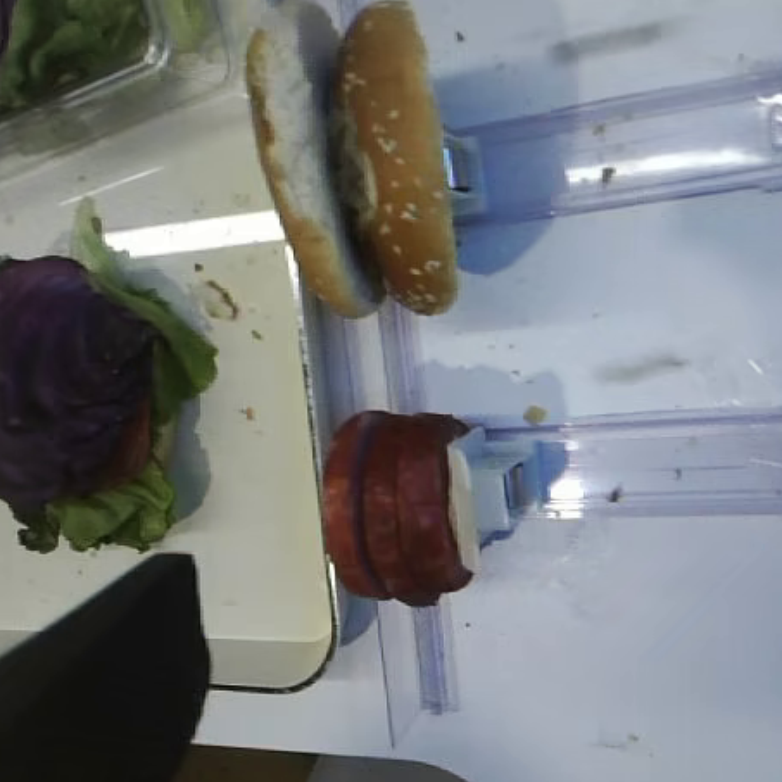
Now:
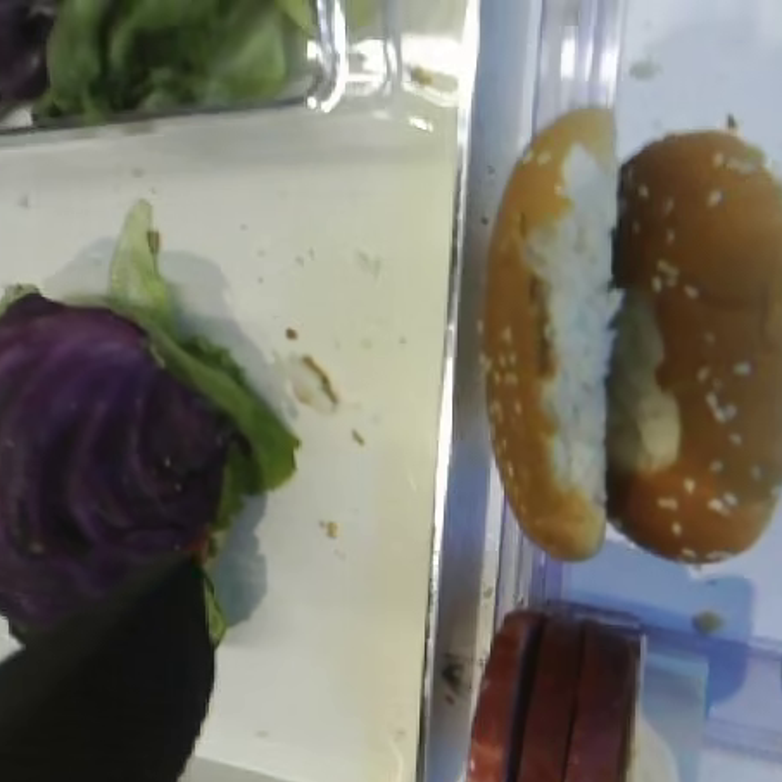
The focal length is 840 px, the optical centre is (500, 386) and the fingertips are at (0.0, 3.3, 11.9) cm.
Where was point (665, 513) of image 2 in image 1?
[387, 240]
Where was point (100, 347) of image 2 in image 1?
[52, 281]
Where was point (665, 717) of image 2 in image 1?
[502, 478]
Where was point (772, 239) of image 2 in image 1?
[404, 32]
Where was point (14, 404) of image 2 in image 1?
out of view
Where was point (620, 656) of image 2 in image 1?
[437, 419]
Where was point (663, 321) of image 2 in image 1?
[352, 109]
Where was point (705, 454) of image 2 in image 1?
[388, 180]
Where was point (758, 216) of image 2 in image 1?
[391, 26]
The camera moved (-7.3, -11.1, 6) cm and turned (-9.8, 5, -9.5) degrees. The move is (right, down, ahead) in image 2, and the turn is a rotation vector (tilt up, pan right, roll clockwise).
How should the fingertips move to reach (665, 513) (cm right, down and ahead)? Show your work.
In image 1: (387, 240)
Lens distortion: small
Corrected for the turn = (387, 240) rotated by (9.8, -5, 9.5) degrees = (344, 59)
Shift in y = 59 - 513 = -454 px
Pixels from centre = 59 - 386 = -327 px
Depth = (focal length · move down - pixels from centre · move ahead) / shift = (840 · (-11.1) - (-327) · 6) / (-454) = (-9324 - (-1962)) / (-454) = -7362 / (-454) = 16.2 cm
Right of the camera = (x - centre x) · depth / focal length = (665 - 500) · 16.2 / 840 = 3.2 cm
Down from the camera = (y - centre y) · depth / focal length = (513 - 386) · 16.2 / 840 = 2.4 cm
From the fingertips = (right, down, depth) - fingertips = (3.2, 2.4, 16.2) - (0.0, 3.3, 11.9) = (3.2, -0.9, 4.3) cm
Is that point where the fingertips would close? no
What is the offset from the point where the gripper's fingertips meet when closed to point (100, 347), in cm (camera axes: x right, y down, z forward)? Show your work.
In image 1: (52, 281)
Lens distortion: small
Corrected for the turn = (52, 281) rotated by (9.8, -5, 9.5) degrees = (-32, 33)
Shift in y = 33 - 347 = -314 px
Pixels from centre = 33 - 386 = -353 px
Depth = (focal length · move down - pixels from centre · move ahead) / shift = (840 · (-11.1) - (-353) · 6) / (-314) = (-9324 - (-2118)) / (-314) = -7206 / (-314) = 22.9 cm
Right of the camera = (x - centre x) · depth / focal length = (100 - 500) · 22.9 / 840 = -10.9 cm
Down from the camera = (y - centre y) · depth / focal length = (347 - 386) · 22.9 / 840 = -1.1 cm
From the fingertips = (right, down, depth) - fingertips = (-10.9, -1.1, 22.9) - (0.0, 3.3, 11.9) = (-10.9, -4.4, 11.0) cm
Is that point where the fingertips would close? no
